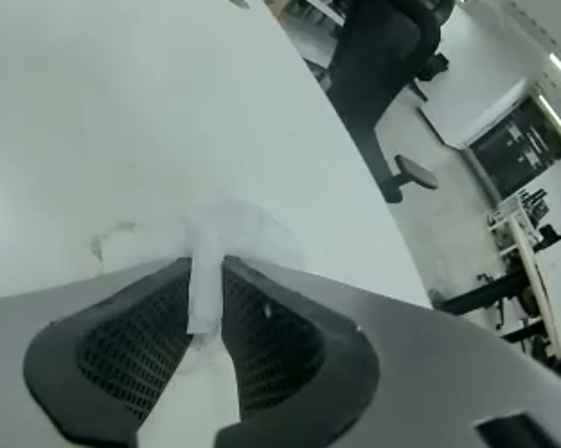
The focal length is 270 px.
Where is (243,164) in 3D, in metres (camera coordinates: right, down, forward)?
(-0.023, -0.038, 0.176)

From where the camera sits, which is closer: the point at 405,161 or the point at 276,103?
the point at 276,103

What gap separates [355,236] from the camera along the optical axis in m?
0.227

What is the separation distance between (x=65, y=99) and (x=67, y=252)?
0.082m

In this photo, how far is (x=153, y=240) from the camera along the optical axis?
0.386 ft

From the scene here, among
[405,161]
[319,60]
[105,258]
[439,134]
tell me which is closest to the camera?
[105,258]

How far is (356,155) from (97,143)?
261 millimetres

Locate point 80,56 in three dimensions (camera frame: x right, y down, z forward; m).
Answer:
(-0.120, -0.096, 0.113)

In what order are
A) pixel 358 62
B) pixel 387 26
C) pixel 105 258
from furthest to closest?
pixel 358 62
pixel 387 26
pixel 105 258

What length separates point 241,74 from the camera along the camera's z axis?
0.222m

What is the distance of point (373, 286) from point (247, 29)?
0.310 m

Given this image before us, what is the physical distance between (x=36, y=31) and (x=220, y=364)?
21.7cm

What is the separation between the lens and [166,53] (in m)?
0.167

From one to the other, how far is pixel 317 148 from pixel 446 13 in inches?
26.32

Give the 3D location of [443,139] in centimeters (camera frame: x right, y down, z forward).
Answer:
(350.3, -152.7, 545.4)

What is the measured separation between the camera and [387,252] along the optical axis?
25.1 centimetres

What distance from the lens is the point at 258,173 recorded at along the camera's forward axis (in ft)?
0.596

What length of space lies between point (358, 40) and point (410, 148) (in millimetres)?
3210

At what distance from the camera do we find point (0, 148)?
2.94 inches

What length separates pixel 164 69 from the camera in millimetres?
159

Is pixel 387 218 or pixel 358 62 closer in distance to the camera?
pixel 387 218

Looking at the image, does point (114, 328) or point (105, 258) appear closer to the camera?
point (114, 328)

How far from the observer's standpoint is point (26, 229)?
7.9 centimetres
